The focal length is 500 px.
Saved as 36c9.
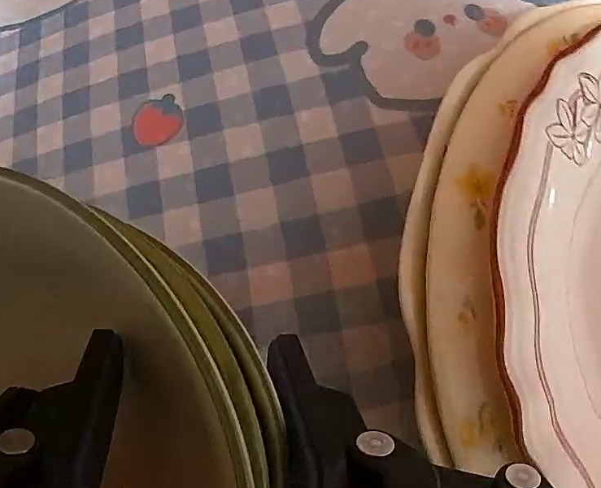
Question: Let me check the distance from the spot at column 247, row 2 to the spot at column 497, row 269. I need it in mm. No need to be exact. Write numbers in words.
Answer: One hundred sixty-five millimetres

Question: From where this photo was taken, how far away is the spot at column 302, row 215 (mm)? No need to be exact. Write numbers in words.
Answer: One hundred eighty-four millimetres

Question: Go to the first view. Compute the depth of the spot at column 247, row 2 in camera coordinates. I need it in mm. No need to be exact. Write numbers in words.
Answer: Two hundred eleven millimetres

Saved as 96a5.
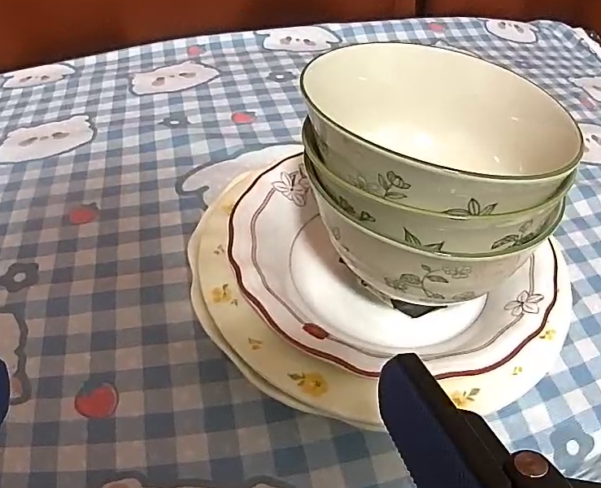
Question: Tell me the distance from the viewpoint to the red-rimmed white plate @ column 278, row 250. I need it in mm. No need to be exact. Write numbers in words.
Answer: Two hundred sixty-four millimetres

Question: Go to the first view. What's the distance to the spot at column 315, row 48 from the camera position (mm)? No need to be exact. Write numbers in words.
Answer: Two hundred one millimetres

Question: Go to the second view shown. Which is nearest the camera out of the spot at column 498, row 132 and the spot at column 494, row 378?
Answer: The spot at column 494, row 378

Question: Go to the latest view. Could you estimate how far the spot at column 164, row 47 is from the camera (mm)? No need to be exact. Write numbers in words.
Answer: Five hundred eighty-one millimetres

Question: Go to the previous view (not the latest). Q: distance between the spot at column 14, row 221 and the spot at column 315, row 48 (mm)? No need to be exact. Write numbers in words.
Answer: One hundred fifty millimetres

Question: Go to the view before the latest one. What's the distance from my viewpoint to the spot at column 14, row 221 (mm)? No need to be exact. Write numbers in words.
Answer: Ninety-one millimetres

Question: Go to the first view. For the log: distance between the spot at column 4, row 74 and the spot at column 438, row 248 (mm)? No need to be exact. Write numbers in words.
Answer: Two hundred twenty-eight millimetres

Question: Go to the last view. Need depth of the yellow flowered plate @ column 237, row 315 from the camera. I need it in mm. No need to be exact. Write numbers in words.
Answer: Two hundred twenty-five millimetres

